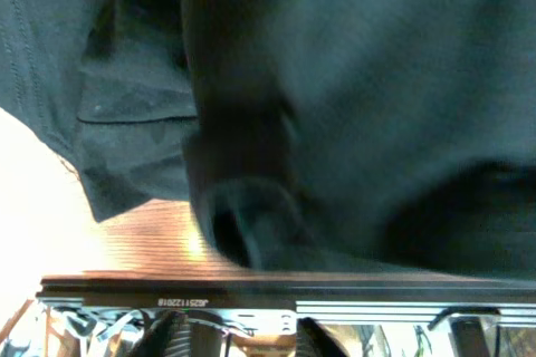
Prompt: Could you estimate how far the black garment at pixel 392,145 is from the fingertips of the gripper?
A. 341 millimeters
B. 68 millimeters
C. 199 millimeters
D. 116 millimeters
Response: D

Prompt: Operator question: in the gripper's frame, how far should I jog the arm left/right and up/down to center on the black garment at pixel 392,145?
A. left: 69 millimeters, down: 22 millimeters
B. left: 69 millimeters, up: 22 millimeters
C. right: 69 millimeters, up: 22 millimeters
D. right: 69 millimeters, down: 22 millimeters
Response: C

